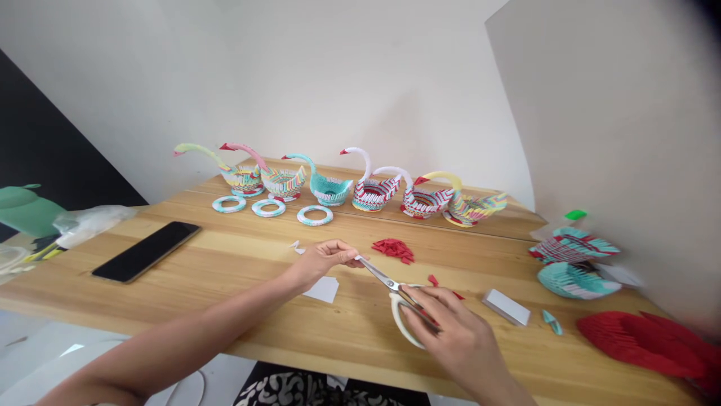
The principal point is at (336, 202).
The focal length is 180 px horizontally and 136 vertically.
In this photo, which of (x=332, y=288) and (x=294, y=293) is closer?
(x=294, y=293)

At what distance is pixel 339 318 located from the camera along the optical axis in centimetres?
29.8

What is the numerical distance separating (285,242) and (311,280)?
0.180m

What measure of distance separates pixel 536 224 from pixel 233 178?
1015 mm

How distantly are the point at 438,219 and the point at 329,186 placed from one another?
1.305 feet

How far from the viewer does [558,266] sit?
0.382 meters

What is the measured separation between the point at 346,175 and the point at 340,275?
0.631 metres

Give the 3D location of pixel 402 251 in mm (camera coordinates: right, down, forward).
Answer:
(154, 151, 412)

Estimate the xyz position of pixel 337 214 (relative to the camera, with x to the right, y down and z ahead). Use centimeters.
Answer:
(0.3, 5.2, 54.6)

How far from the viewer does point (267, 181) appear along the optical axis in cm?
51.5

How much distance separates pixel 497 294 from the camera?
1.108 feet

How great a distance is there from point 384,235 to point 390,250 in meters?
0.068

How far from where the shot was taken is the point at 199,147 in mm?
485

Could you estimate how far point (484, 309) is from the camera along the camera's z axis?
12.90 inches

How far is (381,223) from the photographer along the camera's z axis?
0.528 meters

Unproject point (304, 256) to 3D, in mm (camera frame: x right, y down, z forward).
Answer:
(-49, 111, 275)

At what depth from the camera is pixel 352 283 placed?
33.5 cm

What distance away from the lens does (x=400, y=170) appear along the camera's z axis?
47.5 cm

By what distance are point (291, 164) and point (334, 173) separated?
0.299 metres
